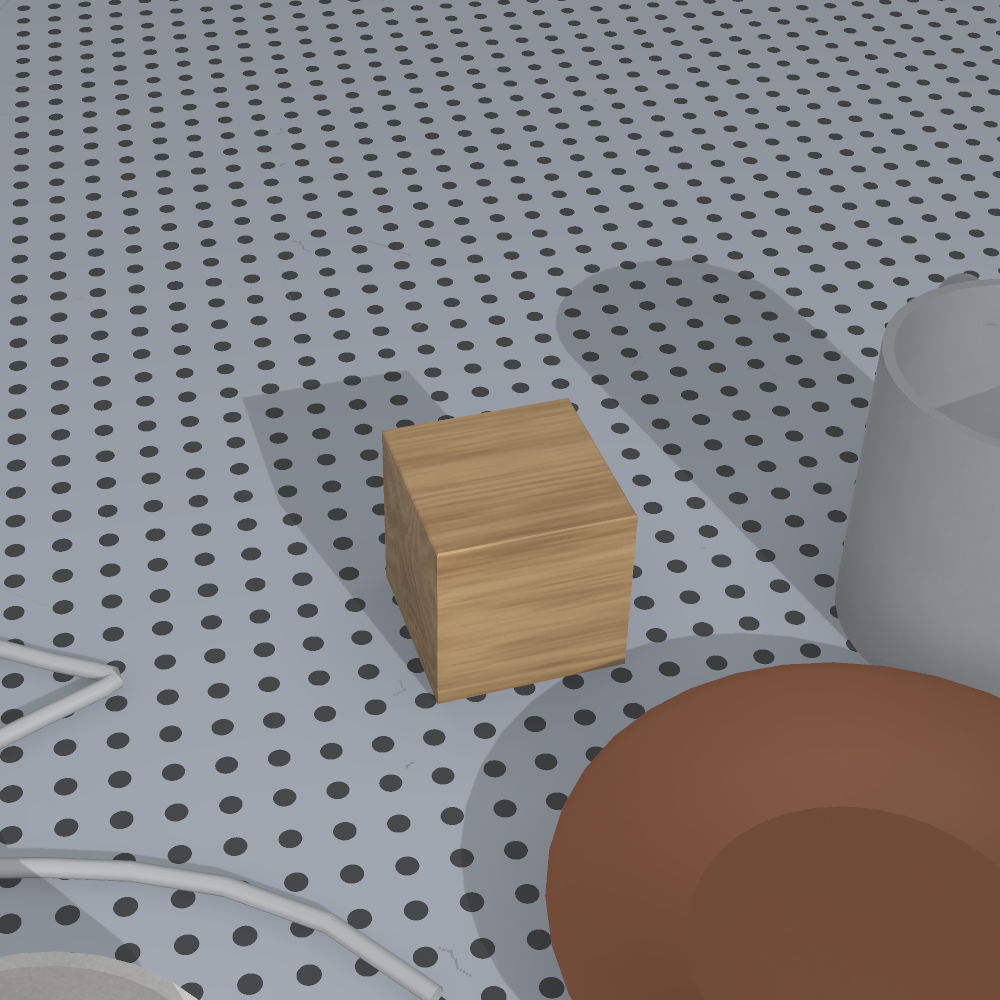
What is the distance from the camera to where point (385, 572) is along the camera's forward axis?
1.667 ft

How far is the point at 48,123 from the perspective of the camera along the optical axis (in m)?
0.711

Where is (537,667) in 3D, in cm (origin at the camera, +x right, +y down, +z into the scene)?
(1.0, 4.4, 47.1)

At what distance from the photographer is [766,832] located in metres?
0.432

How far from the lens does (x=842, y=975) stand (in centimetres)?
40.0

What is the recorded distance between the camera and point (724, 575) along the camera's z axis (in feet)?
1.672

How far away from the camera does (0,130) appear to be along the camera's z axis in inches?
27.79

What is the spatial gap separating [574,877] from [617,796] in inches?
1.10

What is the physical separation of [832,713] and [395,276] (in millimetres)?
255

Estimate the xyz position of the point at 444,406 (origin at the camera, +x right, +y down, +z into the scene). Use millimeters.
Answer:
(-18, -30, 570)

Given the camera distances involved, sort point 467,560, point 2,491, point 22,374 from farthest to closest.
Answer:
1. point 22,374
2. point 2,491
3. point 467,560

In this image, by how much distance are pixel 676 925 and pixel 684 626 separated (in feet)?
0.347

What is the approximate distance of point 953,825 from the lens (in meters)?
0.433

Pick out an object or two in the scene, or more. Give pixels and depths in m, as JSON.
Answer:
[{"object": "cube", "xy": [507, 548], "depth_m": 0.440}]

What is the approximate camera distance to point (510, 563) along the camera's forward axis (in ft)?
1.457

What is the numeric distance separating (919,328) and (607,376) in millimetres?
137

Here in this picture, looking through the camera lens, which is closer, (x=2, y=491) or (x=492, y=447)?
(x=492, y=447)
